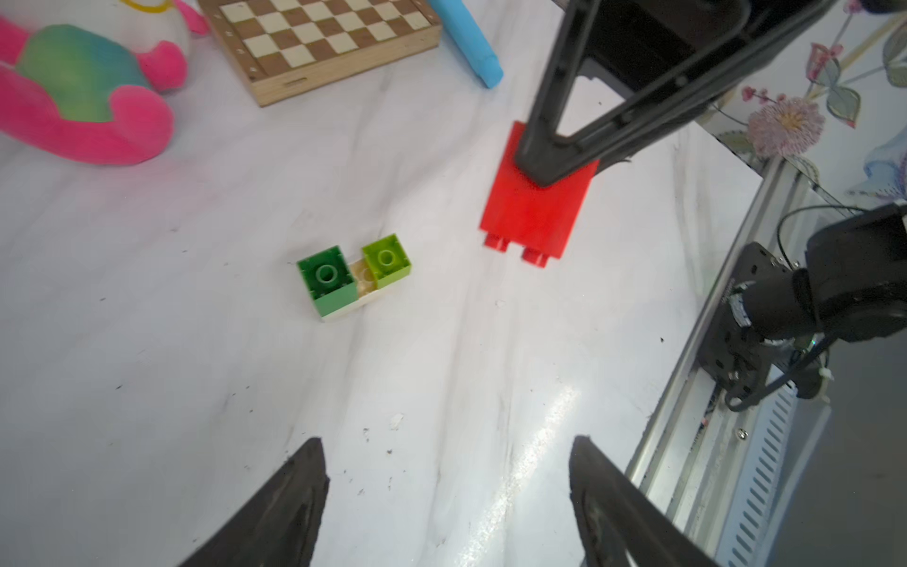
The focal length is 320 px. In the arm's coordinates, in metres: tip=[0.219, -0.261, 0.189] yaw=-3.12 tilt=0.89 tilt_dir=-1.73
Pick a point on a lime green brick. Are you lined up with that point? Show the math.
Lime green brick: pixel (385, 256)
Going straight down, the gripper lands at: (402, 435)
Offset right in the picture ≈ -0.024 m
Offset up in the picture ≈ 0.126 m
Picture right, in the arm's axes = (cos(yaw), sin(yaw)) = (cos(-3.12), sin(-3.12)) = (-1.000, -0.022)
Picture up, in the arm's axes = (-sin(yaw), cos(yaw)) = (0.022, -1.000)
Move = offset right × picture right + offset up × picture up = -0.024 × (-1.000, -0.022) + 0.126 × (0.022, -1.000) = (0.027, -0.125) m
Target = tip + move = (0.219, -0.261) + (0.027, -0.125) = (0.246, -0.386) m
Distance to move = √(0.027² + (-0.125)²) = 0.128 m
Lined up (within 0.02 m)? 0.128 ≥ 0.02, so no
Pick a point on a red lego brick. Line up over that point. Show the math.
Red lego brick: pixel (530, 213)
Going straight down, the gripper lands at: (402, 435)
Offset right in the picture ≈ 0.023 m
Offset up in the picture ≈ 0.070 m
Picture right, in the arm's axes = (cos(yaw), sin(yaw)) = (cos(-3.12), sin(-3.12)) = (-1.000, -0.022)
Picture up, in the arm's axes = (-sin(yaw), cos(yaw)) = (0.022, -1.000)
Move = offset right × picture right + offset up × picture up = 0.023 × (-1.000, -0.022) + 0.070 × (0.022, -1.000) = (-0.021, -0.071) m
Target = tip + move = (0.219, -0.261) + (-0.021, -0.071) = (0.198, -0.332) m
Distance to move = √((-0.021)² + (-0.071)²) = 0.074 m
Lined up before the move (within 0.02 m)? 0.074 ≥ 0.02, so no
